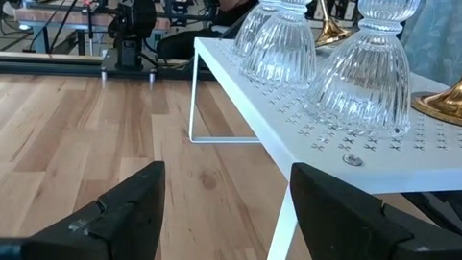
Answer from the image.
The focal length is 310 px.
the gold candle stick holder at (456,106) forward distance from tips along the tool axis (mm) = 120
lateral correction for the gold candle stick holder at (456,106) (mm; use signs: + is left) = -175
